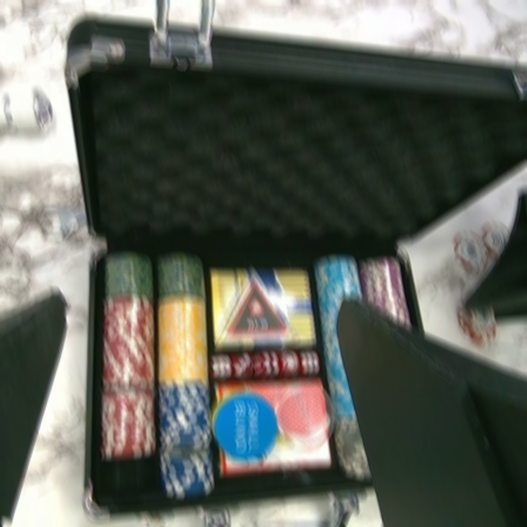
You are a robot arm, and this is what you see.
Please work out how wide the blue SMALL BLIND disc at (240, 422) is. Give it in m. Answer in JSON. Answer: {"answer_m": 0.052}
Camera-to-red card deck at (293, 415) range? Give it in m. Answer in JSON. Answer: {"answer_m": 0.375}
